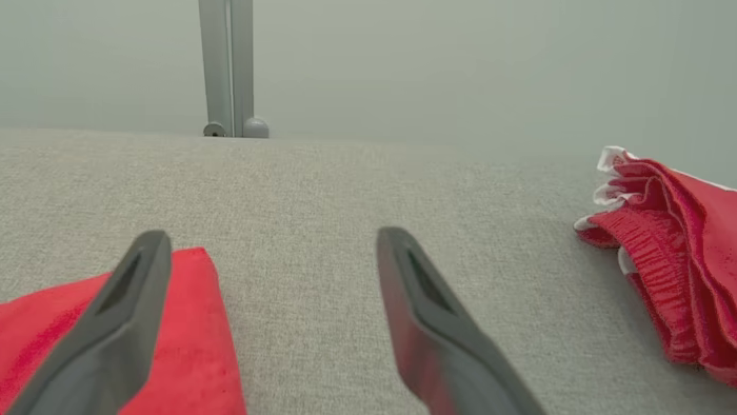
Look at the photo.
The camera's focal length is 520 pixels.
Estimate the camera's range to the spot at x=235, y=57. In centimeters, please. 66.3 centimeters.
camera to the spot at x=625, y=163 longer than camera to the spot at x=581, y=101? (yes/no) No.
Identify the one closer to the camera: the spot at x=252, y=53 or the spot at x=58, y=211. The spot at x=58, y=211.
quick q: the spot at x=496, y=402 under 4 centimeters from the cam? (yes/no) No.
